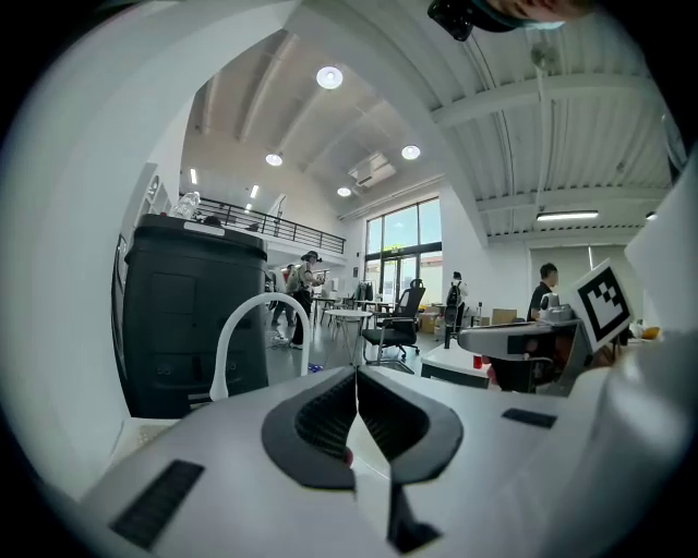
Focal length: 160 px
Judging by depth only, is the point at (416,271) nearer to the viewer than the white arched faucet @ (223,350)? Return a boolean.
false
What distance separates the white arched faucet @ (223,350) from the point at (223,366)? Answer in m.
0.027 m
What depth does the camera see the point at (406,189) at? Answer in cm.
459.7 cm
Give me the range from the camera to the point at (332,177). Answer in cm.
525.7 cm
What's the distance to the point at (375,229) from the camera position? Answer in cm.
624.3 cm
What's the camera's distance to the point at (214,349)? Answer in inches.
17.3 in
